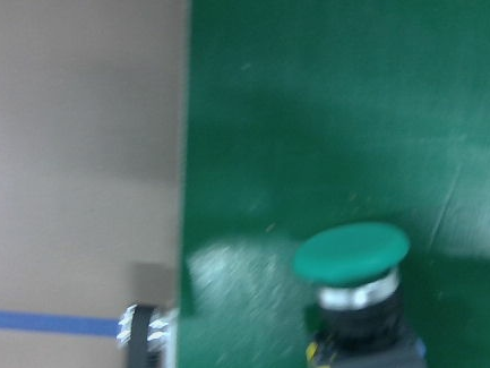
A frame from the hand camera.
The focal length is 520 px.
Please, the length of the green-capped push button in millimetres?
42mm
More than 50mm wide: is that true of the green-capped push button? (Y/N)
N
